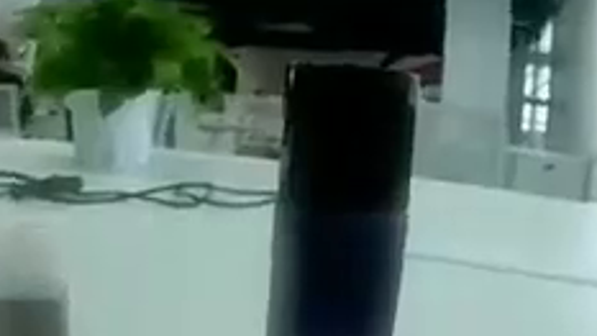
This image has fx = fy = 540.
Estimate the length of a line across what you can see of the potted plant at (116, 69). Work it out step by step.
True size ~ 26.0 cm
Endpoints: (66, 101), (204, 16)
Size in pixels = sqrt((204 - 66)**2 + (101 - 16)**2) = 162 px
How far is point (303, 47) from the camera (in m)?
4.74
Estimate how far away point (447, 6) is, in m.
4.22
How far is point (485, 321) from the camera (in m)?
0.30
